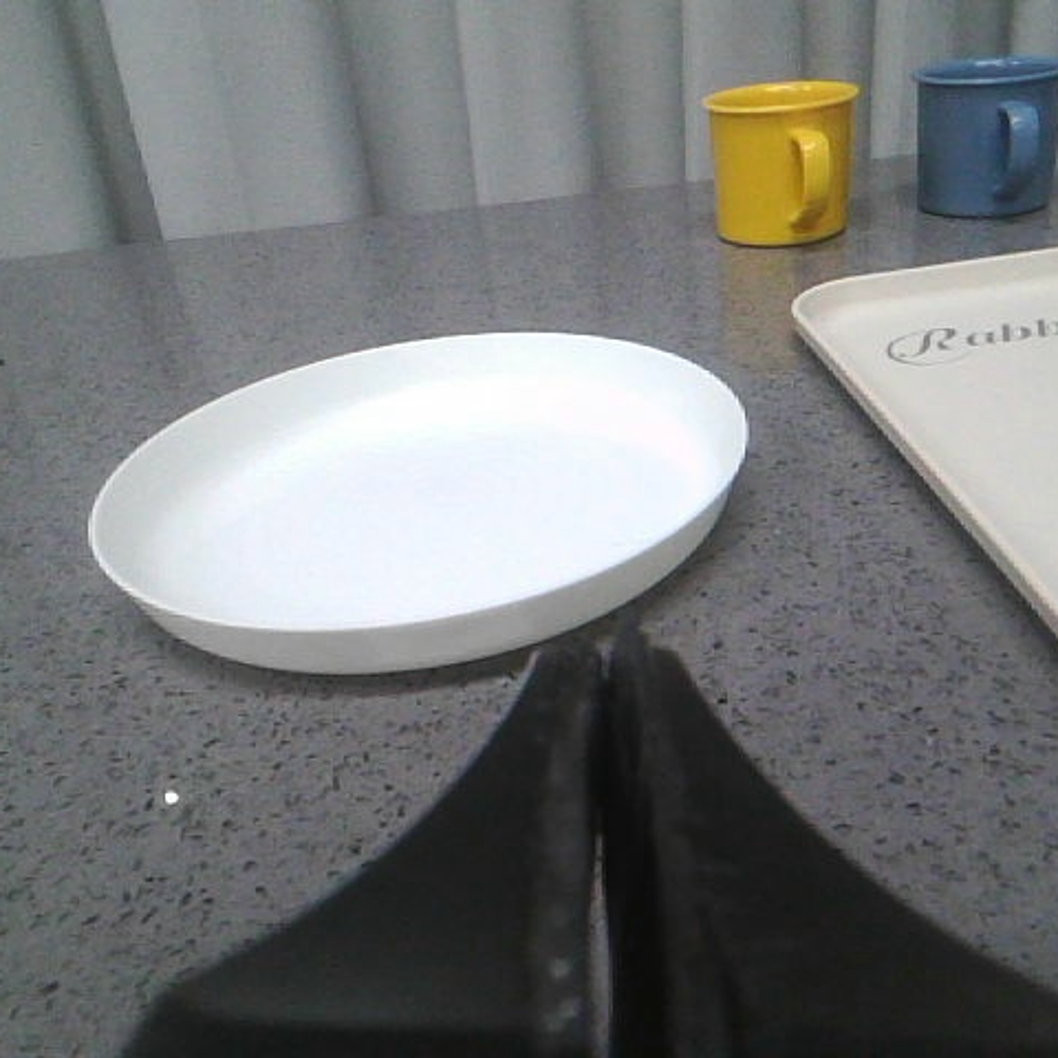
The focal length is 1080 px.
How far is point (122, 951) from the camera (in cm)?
18.9
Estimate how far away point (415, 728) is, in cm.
23.4
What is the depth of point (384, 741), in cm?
23.2
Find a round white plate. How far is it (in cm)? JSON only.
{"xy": [422, 497], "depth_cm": 33.5}
